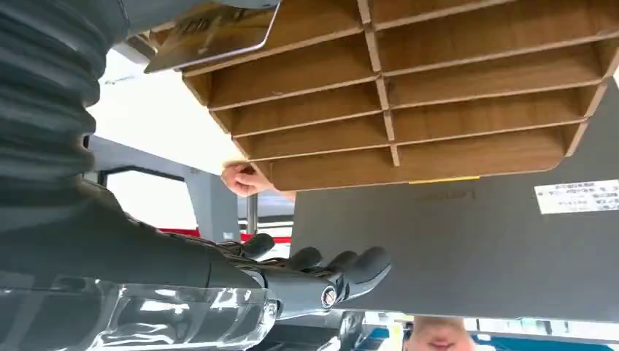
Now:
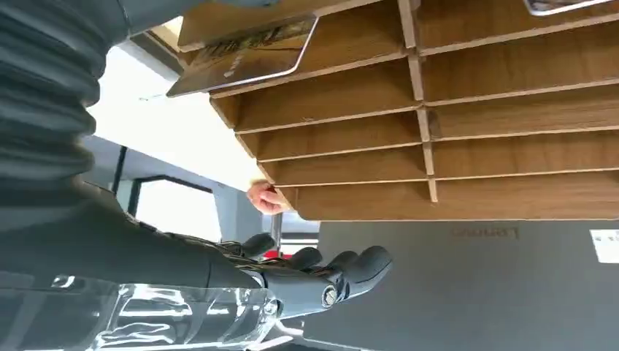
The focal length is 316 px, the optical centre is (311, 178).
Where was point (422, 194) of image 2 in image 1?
[385, 159]
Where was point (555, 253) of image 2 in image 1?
[506, 209]
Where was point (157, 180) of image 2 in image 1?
[125, 172]
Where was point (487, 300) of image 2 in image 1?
[449, 255]
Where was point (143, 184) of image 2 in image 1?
[109, 176]
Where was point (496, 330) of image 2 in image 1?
[457, 280]
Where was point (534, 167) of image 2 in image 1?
[479, 128]
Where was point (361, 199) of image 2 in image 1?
[332, 168]
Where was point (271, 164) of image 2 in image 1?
[245, 139]
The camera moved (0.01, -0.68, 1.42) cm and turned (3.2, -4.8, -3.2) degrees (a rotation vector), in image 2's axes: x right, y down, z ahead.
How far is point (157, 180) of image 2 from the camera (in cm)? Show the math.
Match in image 1: (125, 172)
Lens distortion: small
Without the rotation = (125, 172) rotated by (-3.2, 4.8, 3.2) degrees = (159, 180)
Disparity in x = 159 − 157 = 2 px, too small to triangulate
Estimated depth ≈ 303.7 cm
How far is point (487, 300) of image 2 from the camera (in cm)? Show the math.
Match in image 1: (449, 255)
Lens distortion: small
Without the rotation = (449, 255) rotated by (-3.2, 4.8, 3.2) degrees = (479, 286)
Disparity in y = 286 − 300 = -14 px
Pixels from centre = 286 − 178 = 108 px
Depth = (focal length × move down − pixels from centre × move ahead) / disparity = (316 × (-0.68) − 108 × 1.42) / (-14) = (-214.88 − 153.36) / (-14) = -368.24 / (-14) = 26.3 cm
